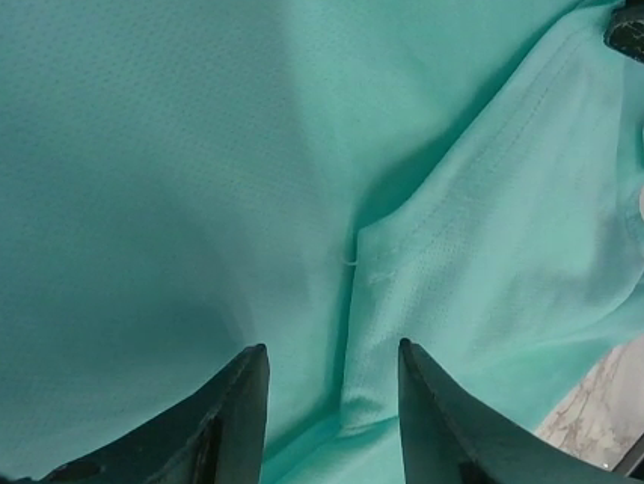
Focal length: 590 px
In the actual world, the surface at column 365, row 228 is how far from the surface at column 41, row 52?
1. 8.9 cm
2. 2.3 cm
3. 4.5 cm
1.
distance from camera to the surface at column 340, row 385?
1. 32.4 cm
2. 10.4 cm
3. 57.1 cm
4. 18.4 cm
4.
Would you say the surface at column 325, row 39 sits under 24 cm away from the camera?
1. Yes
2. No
1.
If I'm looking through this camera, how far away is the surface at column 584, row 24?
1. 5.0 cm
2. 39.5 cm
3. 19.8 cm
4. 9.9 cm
3.
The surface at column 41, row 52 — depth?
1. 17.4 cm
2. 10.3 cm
2.
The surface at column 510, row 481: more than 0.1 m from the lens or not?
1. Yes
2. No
2.
